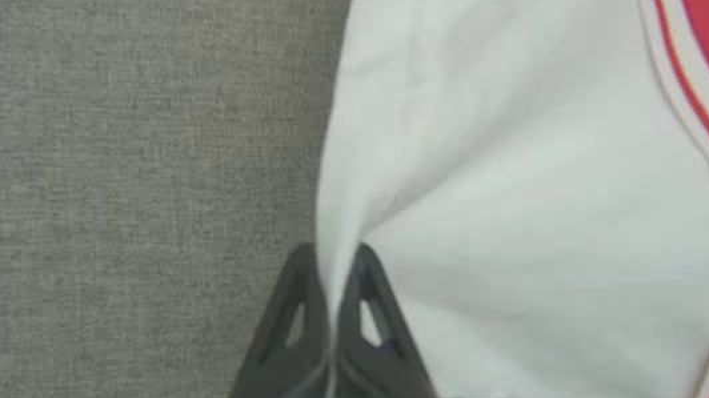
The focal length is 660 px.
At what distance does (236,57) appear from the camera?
0.539 feet

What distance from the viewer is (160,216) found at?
15.1cm

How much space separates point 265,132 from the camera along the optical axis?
0.161 meters

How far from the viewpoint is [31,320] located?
14.0 centimetres

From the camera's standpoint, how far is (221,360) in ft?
0.485

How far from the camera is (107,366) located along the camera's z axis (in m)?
0.142

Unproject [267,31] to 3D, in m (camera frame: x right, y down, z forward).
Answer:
(-0.023, -0.043, 0.168)

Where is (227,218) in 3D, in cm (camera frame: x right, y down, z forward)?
(-3.1, 0.5, 15.5)

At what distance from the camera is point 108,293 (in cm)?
14.5

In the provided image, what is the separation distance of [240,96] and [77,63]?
4.0 cm

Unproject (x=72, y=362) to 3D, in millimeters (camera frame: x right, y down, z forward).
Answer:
(-63, 37, 140)

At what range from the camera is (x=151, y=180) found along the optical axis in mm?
152

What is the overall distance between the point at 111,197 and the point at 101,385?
0.142 feet

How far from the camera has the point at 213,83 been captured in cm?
16.1
